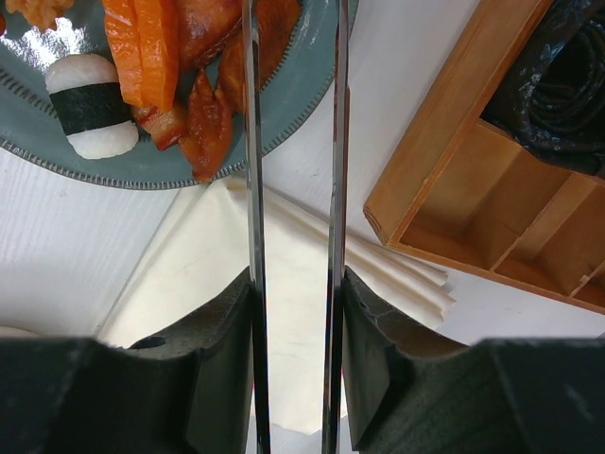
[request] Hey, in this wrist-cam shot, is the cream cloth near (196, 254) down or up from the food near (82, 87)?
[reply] down
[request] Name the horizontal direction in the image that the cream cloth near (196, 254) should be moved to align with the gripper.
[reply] right
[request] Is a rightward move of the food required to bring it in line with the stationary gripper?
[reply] yes
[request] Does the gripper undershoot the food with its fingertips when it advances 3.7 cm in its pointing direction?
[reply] yes
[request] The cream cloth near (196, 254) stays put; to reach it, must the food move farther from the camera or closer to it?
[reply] farther
